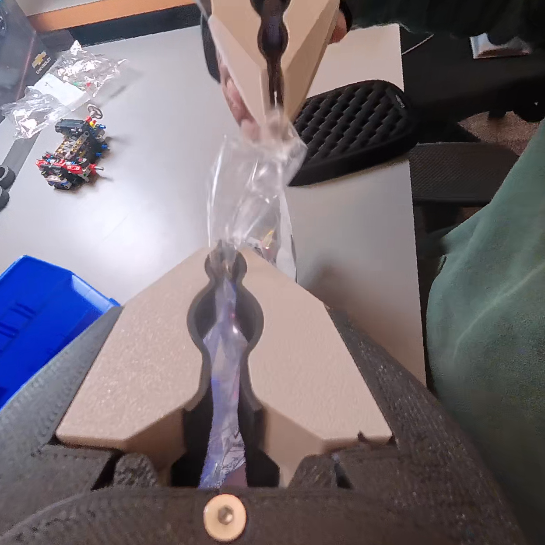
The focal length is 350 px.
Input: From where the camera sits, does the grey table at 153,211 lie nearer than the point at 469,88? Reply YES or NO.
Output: YES
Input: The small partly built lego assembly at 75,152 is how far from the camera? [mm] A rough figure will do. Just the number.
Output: 468
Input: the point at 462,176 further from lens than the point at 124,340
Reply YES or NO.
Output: YES
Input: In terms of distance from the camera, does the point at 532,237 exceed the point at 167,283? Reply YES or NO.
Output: YES
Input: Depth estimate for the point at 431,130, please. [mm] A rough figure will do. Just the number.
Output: 1006
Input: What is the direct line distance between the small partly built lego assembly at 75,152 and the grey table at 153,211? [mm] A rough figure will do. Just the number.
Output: 159
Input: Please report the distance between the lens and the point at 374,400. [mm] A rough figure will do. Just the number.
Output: 75
